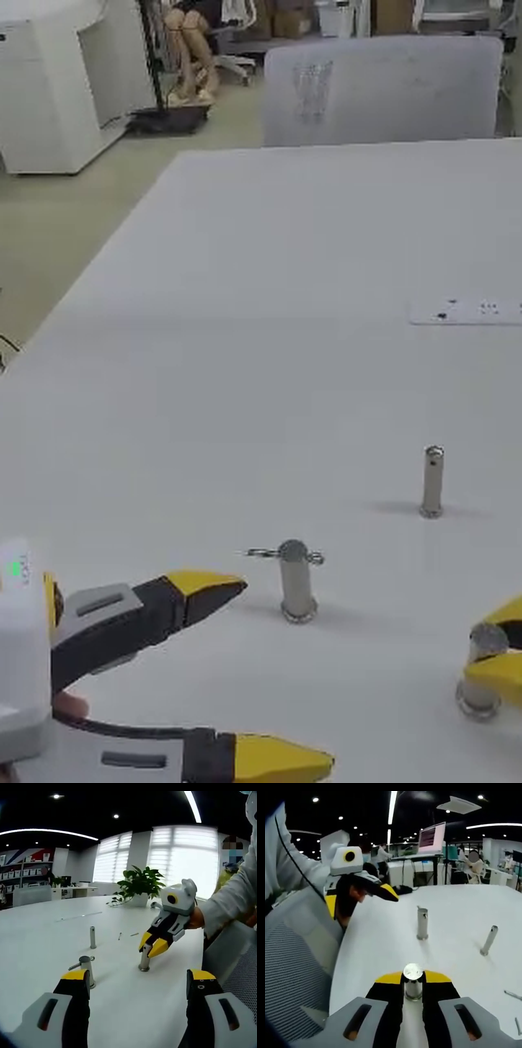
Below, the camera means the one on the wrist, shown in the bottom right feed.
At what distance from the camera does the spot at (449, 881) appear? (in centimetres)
194.6 cm

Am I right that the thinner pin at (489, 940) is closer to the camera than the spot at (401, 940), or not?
yes

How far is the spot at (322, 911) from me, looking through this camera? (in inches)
10.2 in

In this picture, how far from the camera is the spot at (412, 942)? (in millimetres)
226 mm

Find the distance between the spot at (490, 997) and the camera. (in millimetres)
87 mm

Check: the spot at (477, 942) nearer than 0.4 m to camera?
yes

